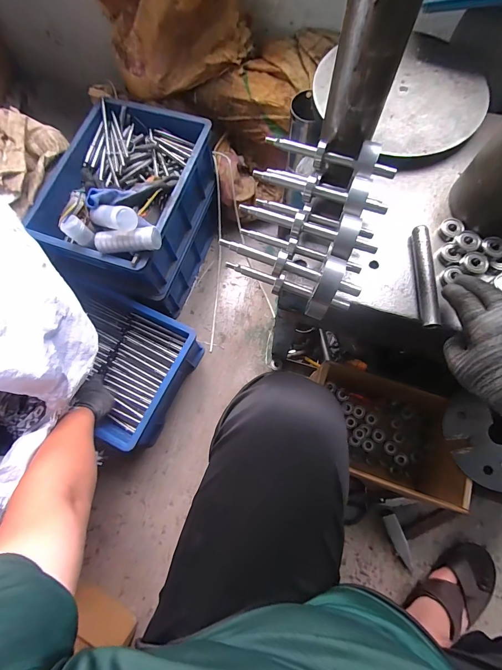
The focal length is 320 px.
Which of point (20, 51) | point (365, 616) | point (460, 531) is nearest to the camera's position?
point (365, 616)

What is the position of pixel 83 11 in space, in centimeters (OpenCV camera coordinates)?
(-54.2, -104.5, 103.4)

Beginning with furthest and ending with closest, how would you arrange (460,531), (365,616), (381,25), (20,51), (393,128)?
(20,51) → (460,531) → (393,128) → (365,616) → (381,25)

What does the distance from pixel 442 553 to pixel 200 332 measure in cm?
78.1

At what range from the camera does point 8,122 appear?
0.724m

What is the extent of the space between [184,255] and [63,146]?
14.53 inches

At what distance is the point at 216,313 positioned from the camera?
0.911 metres

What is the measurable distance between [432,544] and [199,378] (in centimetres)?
67.1

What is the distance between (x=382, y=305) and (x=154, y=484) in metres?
0.685

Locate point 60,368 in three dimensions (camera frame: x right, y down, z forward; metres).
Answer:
(-0.318, 0.056, 0.534)

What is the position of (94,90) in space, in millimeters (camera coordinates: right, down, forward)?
(-472, -737, 963)

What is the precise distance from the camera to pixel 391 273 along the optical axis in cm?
43.6

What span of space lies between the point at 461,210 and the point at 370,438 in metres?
0.536

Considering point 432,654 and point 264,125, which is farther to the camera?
point 264,125

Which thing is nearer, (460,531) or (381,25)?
(381,25)

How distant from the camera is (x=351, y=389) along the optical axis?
2.632ft

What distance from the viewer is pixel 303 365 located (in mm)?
833

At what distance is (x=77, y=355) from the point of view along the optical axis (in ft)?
1.847

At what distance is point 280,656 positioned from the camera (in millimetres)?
260

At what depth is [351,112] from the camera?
36.1 cm

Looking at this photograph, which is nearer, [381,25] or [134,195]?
[381,25]

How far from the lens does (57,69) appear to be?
1113 millimetres

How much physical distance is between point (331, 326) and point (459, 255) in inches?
15.49
